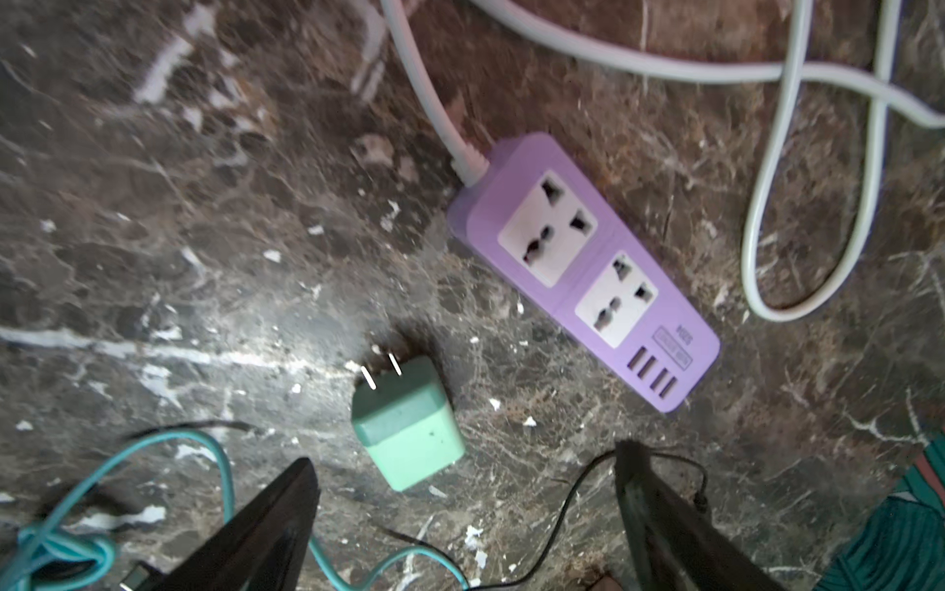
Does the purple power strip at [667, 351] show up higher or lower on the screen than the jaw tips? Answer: Higher
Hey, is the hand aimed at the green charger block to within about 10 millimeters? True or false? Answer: False
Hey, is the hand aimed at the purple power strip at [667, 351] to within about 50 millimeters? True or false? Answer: False
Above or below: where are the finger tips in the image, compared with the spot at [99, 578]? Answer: Above
